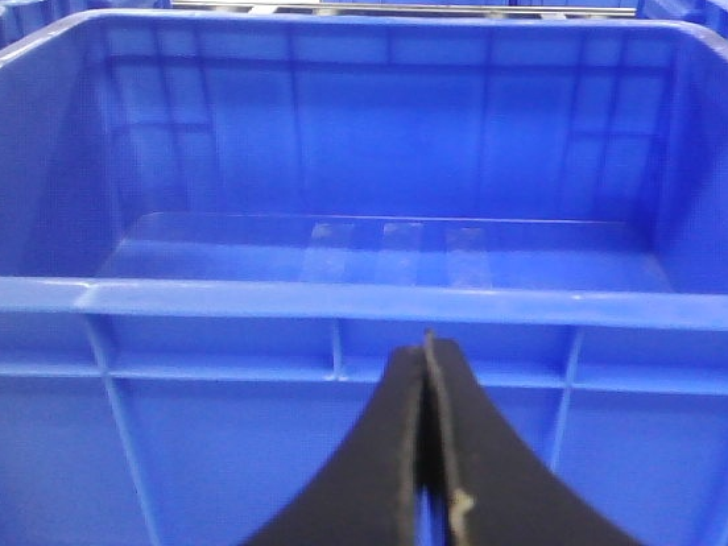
Please say distance from gripper finger tip until the box at pixel (392, 301). Measure in inches. Round it. Answer in a sentence.
Answer: It measures 3 inches.
